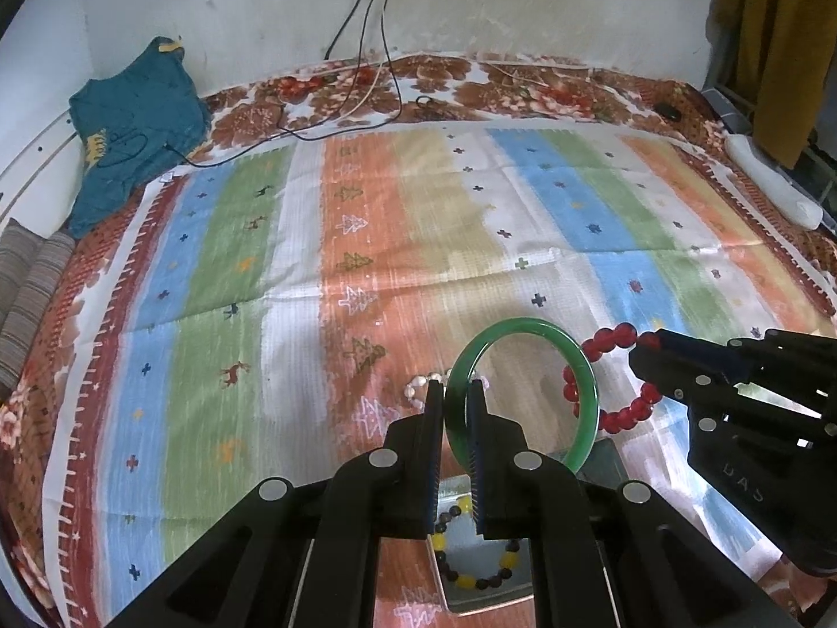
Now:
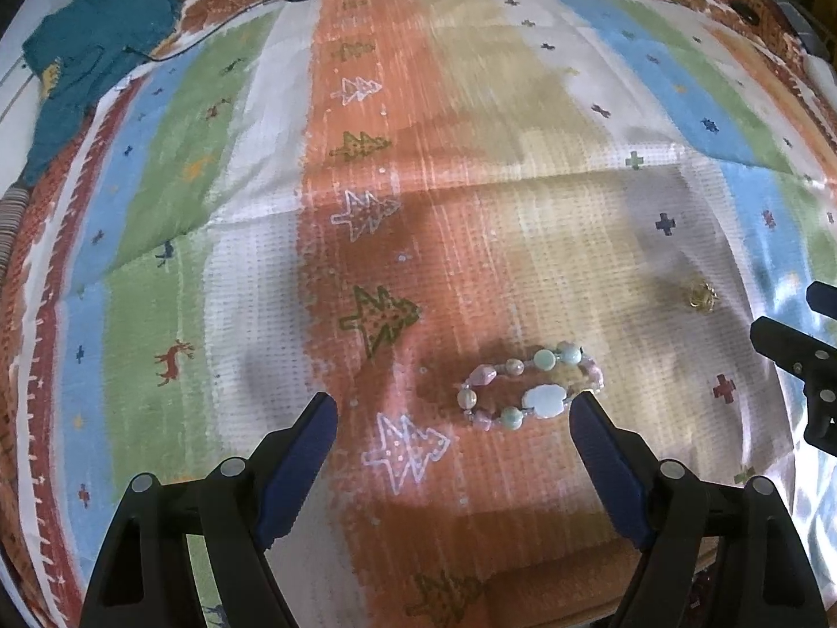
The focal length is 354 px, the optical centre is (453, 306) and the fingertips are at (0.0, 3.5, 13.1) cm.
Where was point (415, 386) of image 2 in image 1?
[382, 387]
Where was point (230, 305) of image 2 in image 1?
[278, 343]
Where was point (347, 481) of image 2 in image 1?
[342, 428]
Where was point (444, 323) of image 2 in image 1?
[399, 357]
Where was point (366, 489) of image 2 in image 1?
[352, 433]
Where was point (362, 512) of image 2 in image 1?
[349, 446]
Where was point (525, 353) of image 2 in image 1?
[443, 373]
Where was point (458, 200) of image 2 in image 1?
[409, 293]
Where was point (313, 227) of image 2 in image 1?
[328, 306]
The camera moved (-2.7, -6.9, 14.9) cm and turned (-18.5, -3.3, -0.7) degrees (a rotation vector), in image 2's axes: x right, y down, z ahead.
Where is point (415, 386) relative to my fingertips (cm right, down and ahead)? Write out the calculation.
Match in image 1: (382, 387)
Lens distortion: small
With the camera's turn undone = (382, 387) rotated by (18.5, 3.3, 0.7) degrees = (404, 270)
Parallax in y = 270 - 386 = -116 px
Pixels from centre = 270 - 306 = -36 px
Depth = (focal length · move down - pixels from centre · move ahead) / parallax = (354 · (-6.9) - (-36) · 14.9) / (-116) = (-2442.6 - (-536.4)) / (-116) = -1906.2 / (-116) = 16.4 cm
Right of the camera = (x - centre x) · depth / focal length = (415 - 453) · 16.4 / 354 = -1.8 cm
Down from the camera = (y - centre y) · depth / focal length = (386 - 306) · 16.4 / 354 = 3.7 cm
From the fingertips = (right, down, depth) - fingertips = (-1.8, 3.7, 16.4) - (0.0, 3.5, 13.1) = (-1.8, 0.2, 3.3) cm
Between the fingers? no
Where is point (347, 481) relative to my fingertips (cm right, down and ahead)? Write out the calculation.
Match in image 1: (342, 428)
Lens distortion: significant, but it mostly cancels in the depth
With the camera's turn undone = (342, 428) rotated by (18.5, 3.3, 0.7) degrees = (369, 307)
Parallax in y = 307 - 481 = -174 px
Pixels from centre = 307 - 306 = 1 px
Depth = (focal length · move down - pixels from centre · move ahead) / parallax = (354 · (-6.9) - 1 · 14.9) / (-174) = (-2442.6 - 14.9) / (-174) = -2457.5 / (-174) = 14.1 cm
Right of the camera ≈ -4.8 cm
Down from the camera ≈ 7.9 cm
From the fingertips = (right, down, depth) - fingertips = (-4.8, 7.9, 14.1) - (0.0, 3.5, 13.1) = (-4.8, 4.4, 1.0) cm
Between the fingers? no
